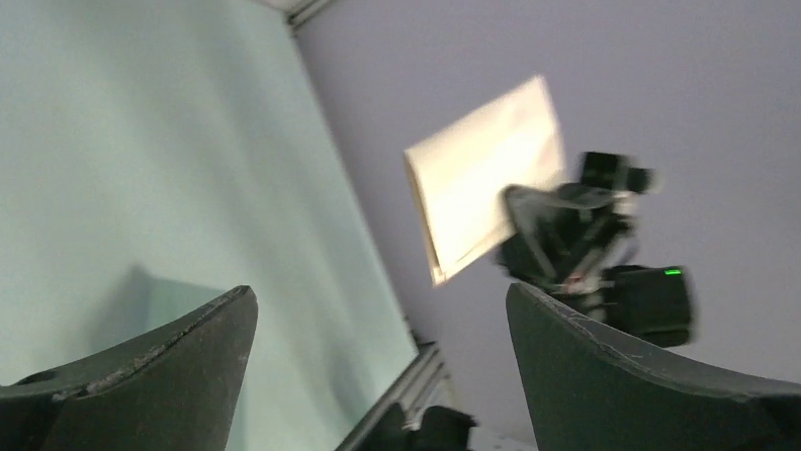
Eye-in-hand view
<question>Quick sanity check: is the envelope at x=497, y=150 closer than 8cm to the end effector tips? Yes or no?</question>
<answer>No.</answer>
